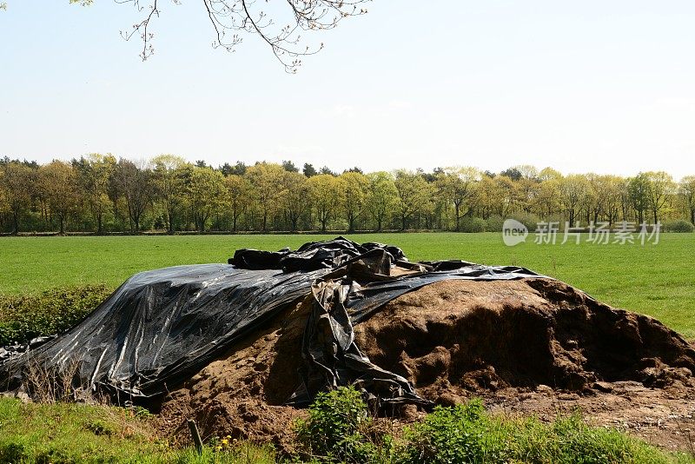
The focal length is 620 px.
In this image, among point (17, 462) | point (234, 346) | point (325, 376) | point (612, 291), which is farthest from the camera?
point (612, 291)

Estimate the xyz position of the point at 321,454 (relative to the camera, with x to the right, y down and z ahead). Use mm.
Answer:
(-253, 2196, 6062)

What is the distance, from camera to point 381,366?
8305 millimetres

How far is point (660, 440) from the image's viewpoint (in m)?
6.38

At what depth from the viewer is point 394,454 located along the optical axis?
574cm

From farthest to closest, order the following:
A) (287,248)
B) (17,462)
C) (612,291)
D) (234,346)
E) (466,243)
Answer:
(466,243) > (612,291) > (287,248) > (234,346) > (17,462)

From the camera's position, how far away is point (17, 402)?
8.11 metres

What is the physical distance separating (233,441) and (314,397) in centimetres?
149

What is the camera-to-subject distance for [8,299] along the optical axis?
52.4 ft

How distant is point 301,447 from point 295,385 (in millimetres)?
1910

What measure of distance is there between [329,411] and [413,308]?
2998 millimetres

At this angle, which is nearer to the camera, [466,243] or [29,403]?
[29,403]

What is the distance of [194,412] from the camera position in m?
7.64

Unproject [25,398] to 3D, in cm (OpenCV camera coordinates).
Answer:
(-475, 245, 908)

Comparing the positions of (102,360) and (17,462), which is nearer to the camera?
(17,462)

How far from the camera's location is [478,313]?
8.80m

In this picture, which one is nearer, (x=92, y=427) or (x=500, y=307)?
(x=92, y=427)

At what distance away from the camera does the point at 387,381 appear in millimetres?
7703

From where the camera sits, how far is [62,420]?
23.5 feet

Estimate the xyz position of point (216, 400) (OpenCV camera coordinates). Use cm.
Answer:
(-161, 207, 756)

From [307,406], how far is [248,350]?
1.69 meters

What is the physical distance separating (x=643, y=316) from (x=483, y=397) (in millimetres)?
3358

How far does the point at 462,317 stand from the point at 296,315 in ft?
7.94
